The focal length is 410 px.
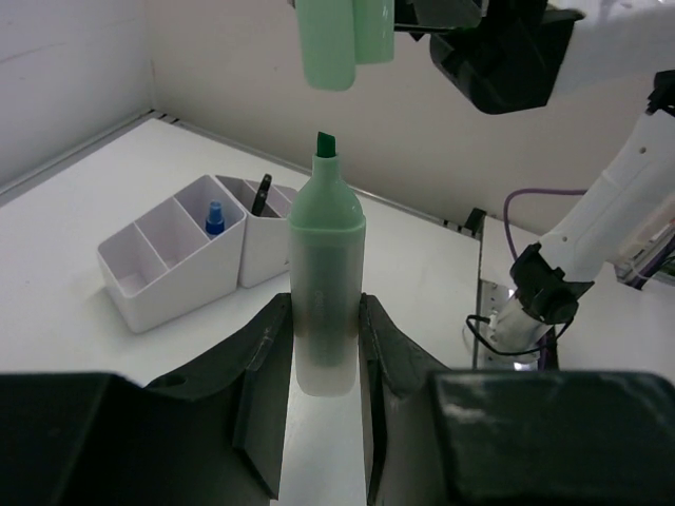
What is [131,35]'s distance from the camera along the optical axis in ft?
2.51

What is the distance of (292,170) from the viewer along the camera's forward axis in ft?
2.63

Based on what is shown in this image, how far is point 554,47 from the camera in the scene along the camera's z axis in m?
0.25

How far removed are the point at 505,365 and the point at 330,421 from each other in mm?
267

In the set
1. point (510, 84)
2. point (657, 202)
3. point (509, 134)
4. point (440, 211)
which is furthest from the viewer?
point (440, 211)

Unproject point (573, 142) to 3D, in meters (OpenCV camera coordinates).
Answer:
(0.407, -0.202, 0.713)

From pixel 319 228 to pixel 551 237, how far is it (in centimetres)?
45.9

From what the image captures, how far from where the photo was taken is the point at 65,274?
0.52m

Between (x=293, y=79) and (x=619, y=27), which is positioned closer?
(x=619, y=27)

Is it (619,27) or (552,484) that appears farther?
(619,27)

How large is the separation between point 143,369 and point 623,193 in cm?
54.3

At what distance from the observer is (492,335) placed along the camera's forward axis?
59.0 cm

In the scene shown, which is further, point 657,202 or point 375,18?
point 657,202

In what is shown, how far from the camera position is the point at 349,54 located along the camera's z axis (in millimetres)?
93

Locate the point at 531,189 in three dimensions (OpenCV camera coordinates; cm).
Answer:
(36.1, -13.1, 77.6)

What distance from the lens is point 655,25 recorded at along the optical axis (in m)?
0.27

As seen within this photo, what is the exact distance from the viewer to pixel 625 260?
0.79 metres

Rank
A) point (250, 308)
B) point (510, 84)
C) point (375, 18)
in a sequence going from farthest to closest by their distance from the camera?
point (250, 308), point (510, 84), point (375, 18)

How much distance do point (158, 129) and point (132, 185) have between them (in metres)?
0.19

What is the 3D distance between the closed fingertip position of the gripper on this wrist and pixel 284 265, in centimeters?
45.0

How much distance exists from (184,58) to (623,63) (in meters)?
0.78

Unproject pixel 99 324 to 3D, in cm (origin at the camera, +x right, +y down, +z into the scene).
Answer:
(-28.5, 7.8, 48.3)

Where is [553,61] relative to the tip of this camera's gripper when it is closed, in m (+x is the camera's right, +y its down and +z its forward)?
(0.138, -0.139, 0.104)

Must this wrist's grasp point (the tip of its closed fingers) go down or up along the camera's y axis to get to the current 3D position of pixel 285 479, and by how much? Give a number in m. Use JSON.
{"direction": "down", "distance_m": 0.205}

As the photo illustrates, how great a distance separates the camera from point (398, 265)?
67.9 centimetres

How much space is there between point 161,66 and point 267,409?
0.93 m

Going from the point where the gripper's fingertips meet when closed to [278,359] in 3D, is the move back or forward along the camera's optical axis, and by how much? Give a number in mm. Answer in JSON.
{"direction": "back", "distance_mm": 40}
